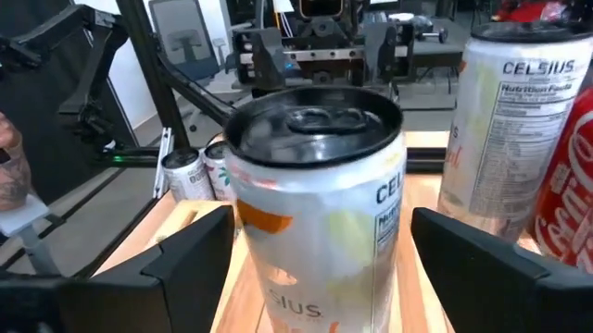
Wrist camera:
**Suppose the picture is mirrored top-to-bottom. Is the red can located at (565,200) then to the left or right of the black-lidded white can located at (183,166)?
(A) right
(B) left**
A

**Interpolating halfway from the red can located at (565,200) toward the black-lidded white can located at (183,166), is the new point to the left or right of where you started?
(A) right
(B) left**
B

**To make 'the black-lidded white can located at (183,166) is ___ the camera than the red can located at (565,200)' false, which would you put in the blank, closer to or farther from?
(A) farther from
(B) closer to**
B

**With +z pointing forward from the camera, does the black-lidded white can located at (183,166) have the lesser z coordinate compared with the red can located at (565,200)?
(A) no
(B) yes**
A

